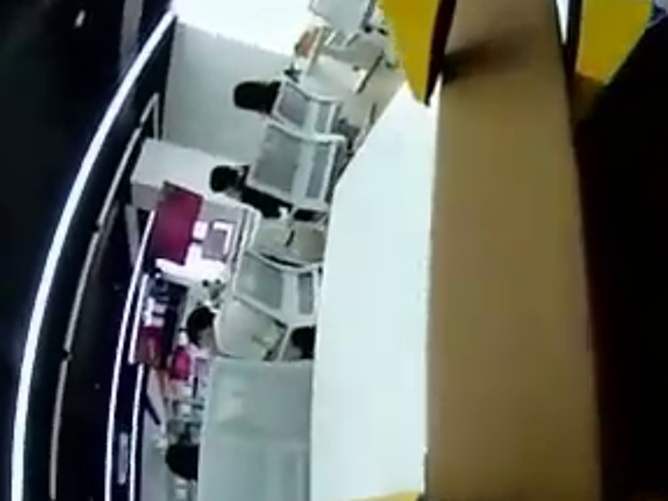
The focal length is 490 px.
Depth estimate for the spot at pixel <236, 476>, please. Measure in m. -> Around 1.051m.
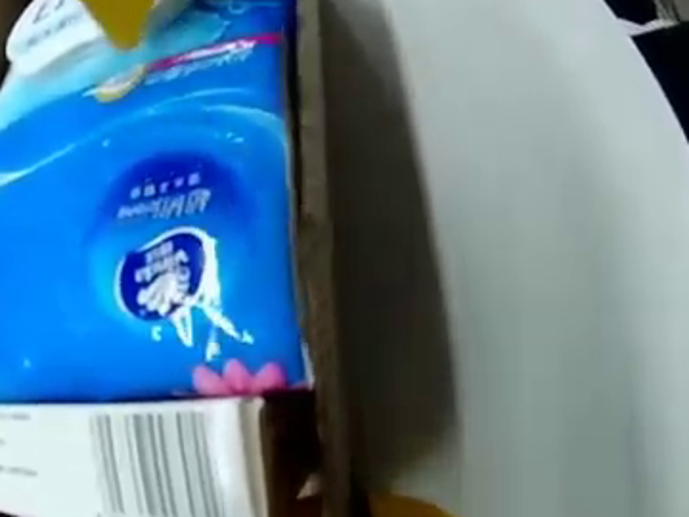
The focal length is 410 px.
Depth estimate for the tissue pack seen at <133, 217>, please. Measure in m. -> Around 0.081m.
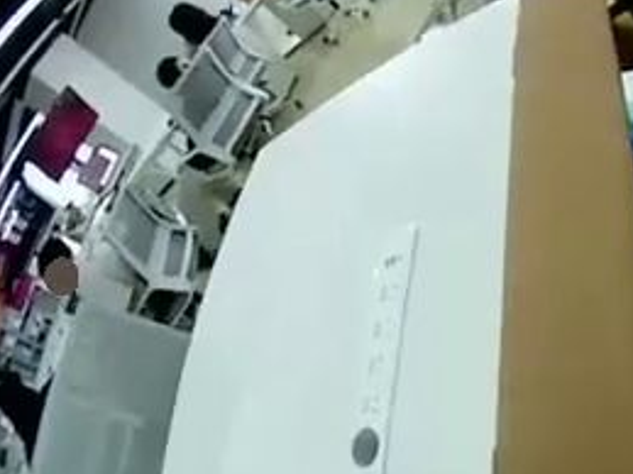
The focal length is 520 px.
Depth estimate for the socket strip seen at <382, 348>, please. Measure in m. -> Around 0.542m.
